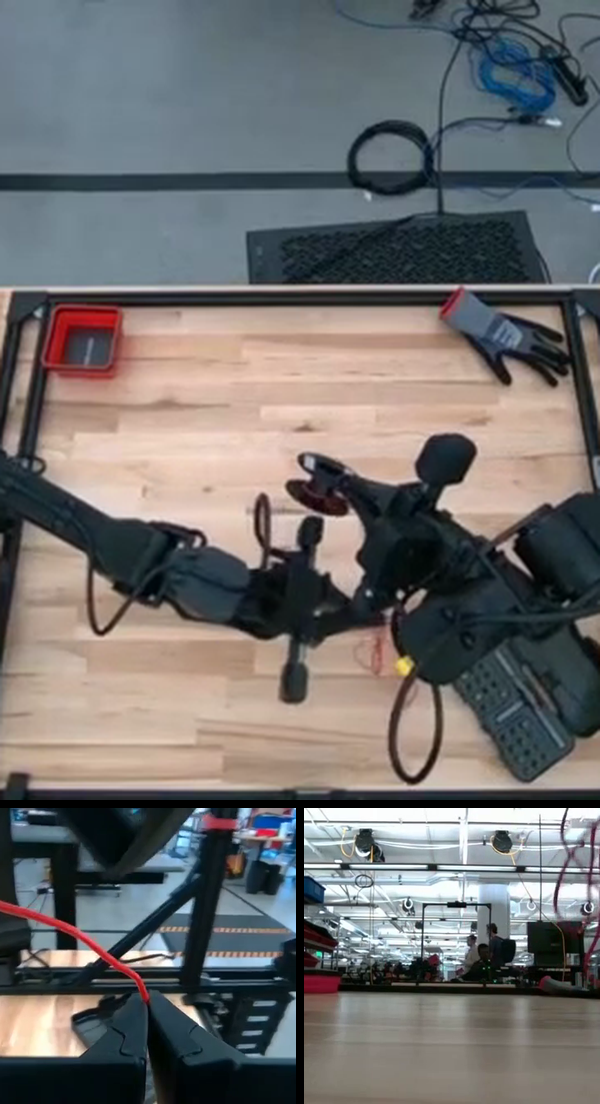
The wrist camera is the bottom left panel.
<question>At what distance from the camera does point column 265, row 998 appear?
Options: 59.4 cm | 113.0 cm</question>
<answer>59.4 cm</answer>
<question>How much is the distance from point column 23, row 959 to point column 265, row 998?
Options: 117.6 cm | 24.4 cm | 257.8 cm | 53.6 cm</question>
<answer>53.6 cm</answer>
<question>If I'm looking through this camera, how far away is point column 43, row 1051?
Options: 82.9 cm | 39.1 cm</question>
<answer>39.1 cm</answer>
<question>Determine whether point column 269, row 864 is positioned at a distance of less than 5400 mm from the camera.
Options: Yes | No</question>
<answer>Yes</answer>
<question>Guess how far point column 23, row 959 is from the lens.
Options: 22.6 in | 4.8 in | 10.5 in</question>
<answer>22.6 in</answer>
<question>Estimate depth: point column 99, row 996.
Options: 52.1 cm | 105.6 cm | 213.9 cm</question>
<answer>52.1 cm</answer>
